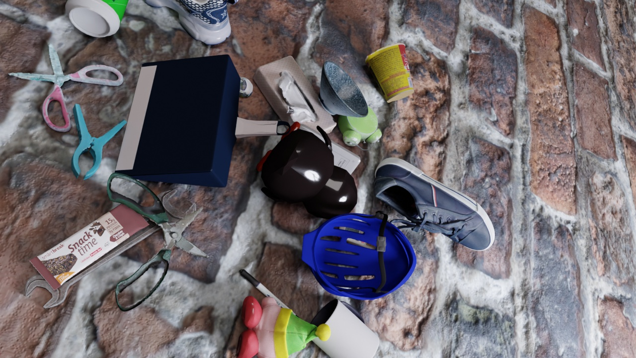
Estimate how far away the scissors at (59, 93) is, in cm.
77.1
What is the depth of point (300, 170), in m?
0.76
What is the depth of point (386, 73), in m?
1.02
